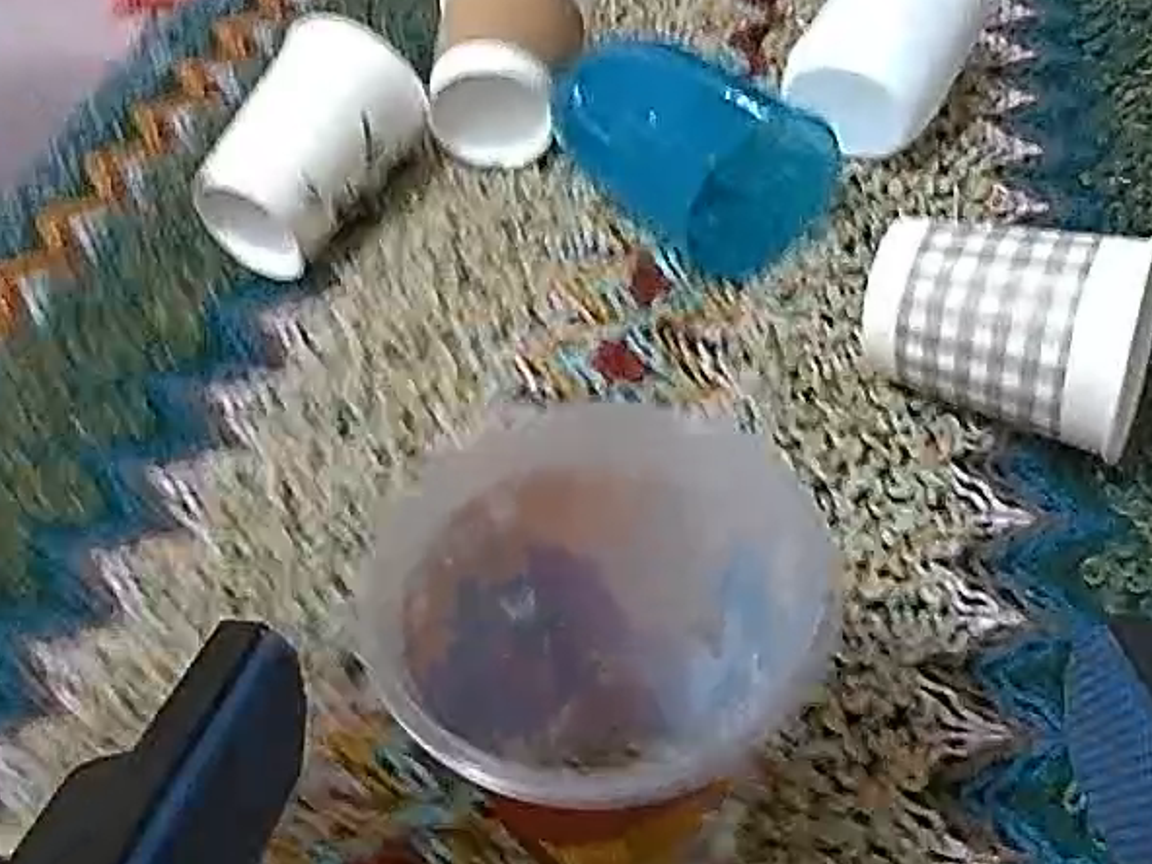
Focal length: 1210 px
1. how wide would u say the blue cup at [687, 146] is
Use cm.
It measures about 6.4 cm.
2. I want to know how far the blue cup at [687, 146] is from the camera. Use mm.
Roughly 406 mm from the viewpoint.
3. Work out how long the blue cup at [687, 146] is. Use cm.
10.9 cm.
